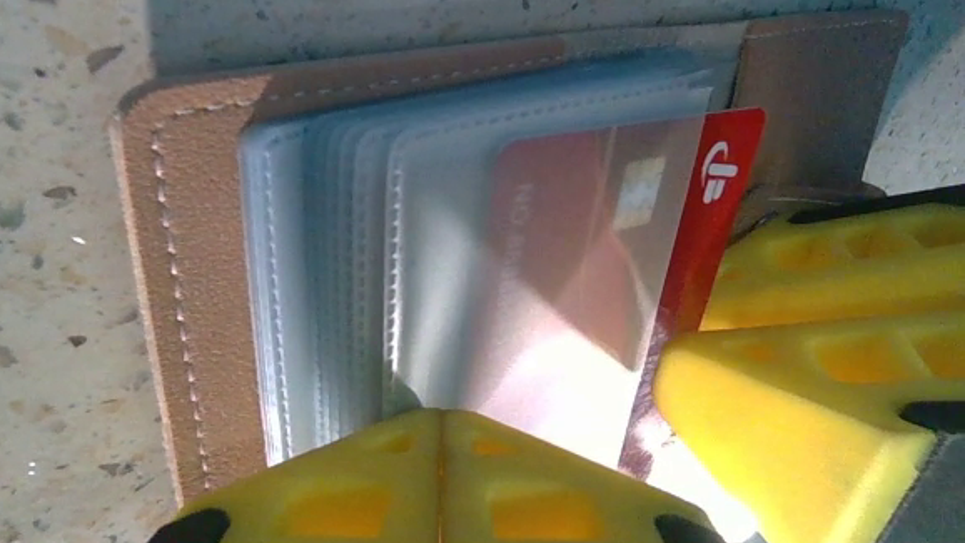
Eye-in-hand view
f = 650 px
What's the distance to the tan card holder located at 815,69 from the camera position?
12.9 centimeters
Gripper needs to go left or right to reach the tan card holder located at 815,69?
Right
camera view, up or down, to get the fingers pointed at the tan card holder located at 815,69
Up
